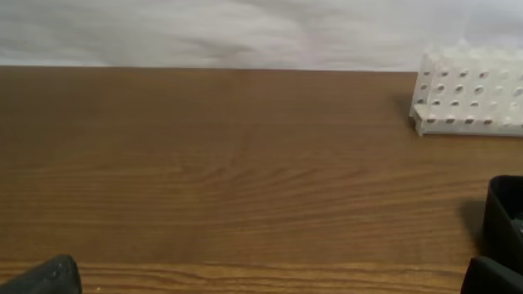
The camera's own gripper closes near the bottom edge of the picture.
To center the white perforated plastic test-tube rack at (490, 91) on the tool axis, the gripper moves 22.9 cm right and 7.9 cm down.
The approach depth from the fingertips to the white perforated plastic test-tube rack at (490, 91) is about 36.3 cm.
